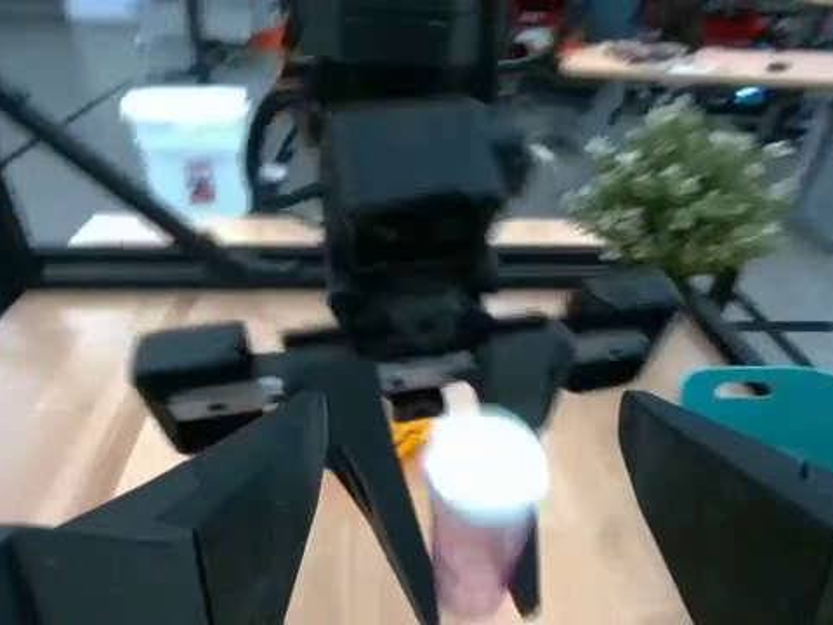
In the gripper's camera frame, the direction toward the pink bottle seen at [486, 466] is down.
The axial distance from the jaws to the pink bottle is 0.6 cm.
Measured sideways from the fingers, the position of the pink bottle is 0.5 cm right.
